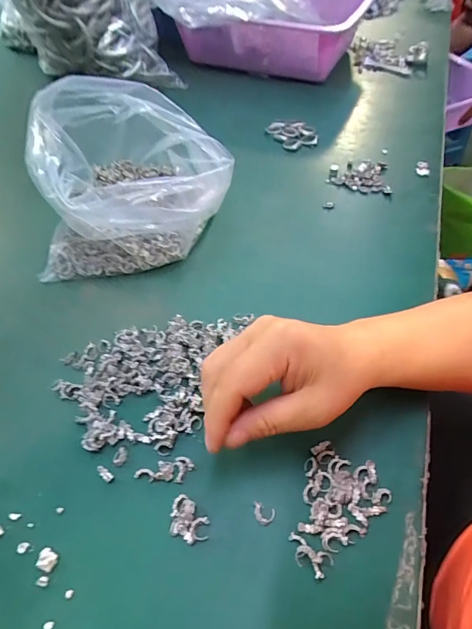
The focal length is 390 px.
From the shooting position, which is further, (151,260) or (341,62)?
(341,62)

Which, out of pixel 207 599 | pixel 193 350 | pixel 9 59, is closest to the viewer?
pixel 207 599

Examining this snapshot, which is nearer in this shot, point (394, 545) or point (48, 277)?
point (394, 545)

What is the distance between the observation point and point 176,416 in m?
0.282

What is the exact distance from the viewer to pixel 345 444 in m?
0.262

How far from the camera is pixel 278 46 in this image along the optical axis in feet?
1.857

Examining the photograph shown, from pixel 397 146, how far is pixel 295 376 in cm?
39.4

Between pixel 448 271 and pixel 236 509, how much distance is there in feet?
1.636

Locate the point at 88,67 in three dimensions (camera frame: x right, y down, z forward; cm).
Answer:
(-21.4, -35.9, 59.4)

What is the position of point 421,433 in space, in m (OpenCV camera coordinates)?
(0.132, 0.085, 0.268)

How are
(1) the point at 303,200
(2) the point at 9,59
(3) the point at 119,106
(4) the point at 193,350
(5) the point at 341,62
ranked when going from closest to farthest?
(4) the point at 193,350
(3) the point at 119,106
(1) the point at 303,200
(5) the point at 341,62
(2) the point at 9,59

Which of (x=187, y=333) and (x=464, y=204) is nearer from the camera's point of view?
(x=187, y=333)

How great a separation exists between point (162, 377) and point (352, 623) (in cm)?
19.7

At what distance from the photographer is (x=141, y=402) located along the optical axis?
0.964 ft

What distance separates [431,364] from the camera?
24.6cm

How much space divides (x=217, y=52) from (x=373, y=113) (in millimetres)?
276

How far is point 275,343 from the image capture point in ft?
0.706

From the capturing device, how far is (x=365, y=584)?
21.2cm

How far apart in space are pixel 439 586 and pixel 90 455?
0.283 m

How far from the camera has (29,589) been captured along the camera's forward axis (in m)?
0.222

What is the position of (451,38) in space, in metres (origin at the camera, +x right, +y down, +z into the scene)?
(0.379, -0.483, 0.682)

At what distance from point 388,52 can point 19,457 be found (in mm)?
708

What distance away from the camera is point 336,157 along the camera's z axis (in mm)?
467
